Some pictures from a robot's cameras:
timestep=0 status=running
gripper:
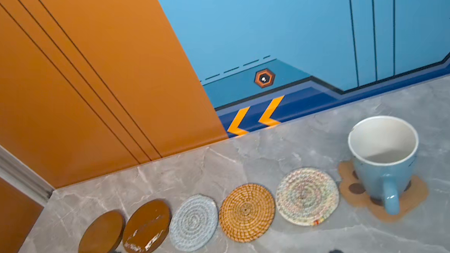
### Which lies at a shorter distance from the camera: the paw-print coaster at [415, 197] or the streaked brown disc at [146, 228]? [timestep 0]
The paw-print coaster.

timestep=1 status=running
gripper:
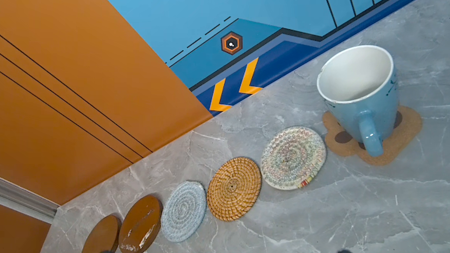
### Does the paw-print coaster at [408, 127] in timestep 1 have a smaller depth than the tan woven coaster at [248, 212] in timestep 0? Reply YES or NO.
YES.

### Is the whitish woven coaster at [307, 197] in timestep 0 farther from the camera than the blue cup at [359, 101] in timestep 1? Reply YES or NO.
YES.

